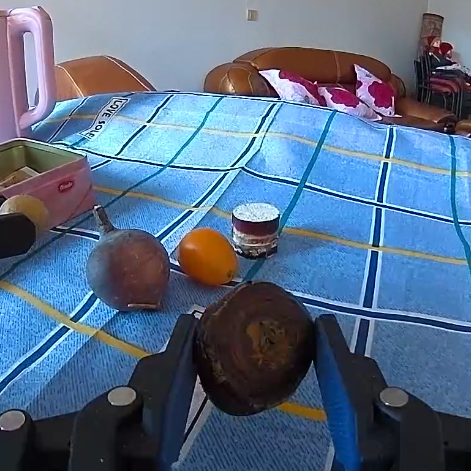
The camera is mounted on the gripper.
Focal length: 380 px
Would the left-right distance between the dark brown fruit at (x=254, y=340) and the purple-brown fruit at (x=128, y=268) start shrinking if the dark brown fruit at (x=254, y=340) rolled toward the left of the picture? Yes.
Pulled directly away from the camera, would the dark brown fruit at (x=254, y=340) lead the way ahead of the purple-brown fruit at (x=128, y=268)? No.
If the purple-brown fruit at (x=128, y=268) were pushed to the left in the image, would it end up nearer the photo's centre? No.
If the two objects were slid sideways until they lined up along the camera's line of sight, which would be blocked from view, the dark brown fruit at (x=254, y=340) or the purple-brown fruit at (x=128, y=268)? The purple-brown fruit.
